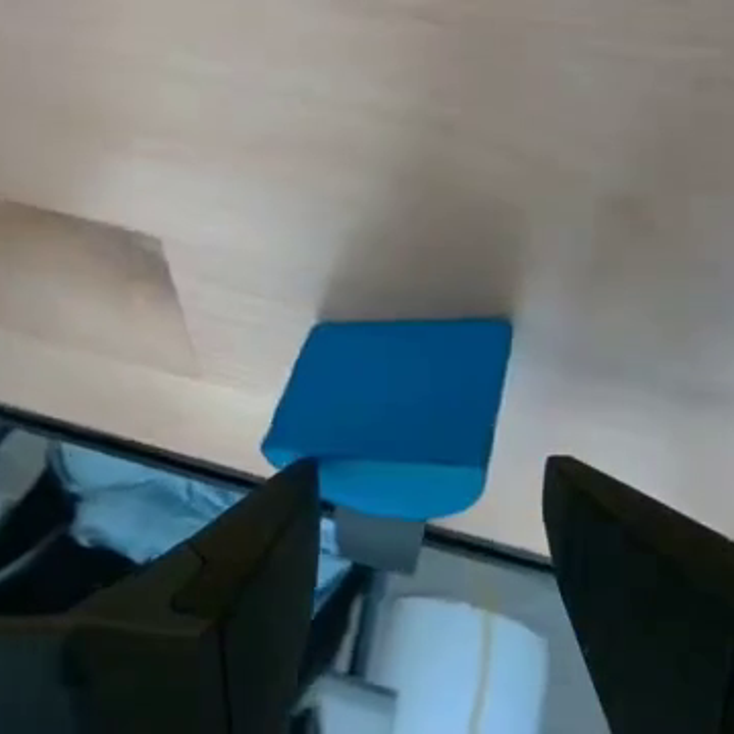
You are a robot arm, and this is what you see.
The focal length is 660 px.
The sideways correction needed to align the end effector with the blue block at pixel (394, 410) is 0.6 cm to the left.
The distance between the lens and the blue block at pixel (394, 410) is 10.5 cm.
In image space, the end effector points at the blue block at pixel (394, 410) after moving up.
